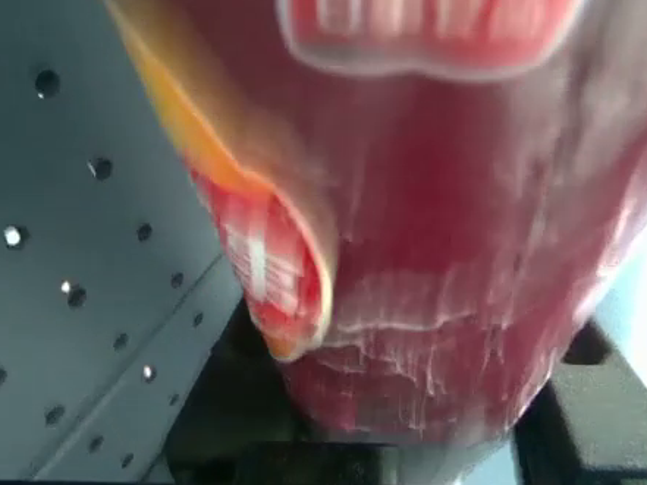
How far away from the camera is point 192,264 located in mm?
166

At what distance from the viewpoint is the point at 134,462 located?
0.17m

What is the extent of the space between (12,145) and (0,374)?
0.178 feet

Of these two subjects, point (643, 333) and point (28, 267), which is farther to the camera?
point (643, 333)

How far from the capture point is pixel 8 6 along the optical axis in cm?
9.3

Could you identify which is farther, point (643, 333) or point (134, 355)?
point (643, 333)

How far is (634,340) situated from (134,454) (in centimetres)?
20.9

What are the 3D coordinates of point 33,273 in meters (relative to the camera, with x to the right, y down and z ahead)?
(-0.067, 0.007, 0.116)

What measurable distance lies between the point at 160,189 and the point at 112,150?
20mm

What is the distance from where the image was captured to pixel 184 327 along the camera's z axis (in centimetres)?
17.5

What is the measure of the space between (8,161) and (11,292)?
0.03 meters

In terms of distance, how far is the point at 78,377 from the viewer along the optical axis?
13.9 centimetres

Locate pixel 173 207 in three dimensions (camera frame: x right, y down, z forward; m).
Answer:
(-0.045, -0.011, 0.149)

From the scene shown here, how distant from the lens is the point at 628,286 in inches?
8.65

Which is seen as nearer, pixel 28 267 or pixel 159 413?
pixel 28 267

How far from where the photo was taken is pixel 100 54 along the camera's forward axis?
0.11 metres

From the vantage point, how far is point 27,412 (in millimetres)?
128
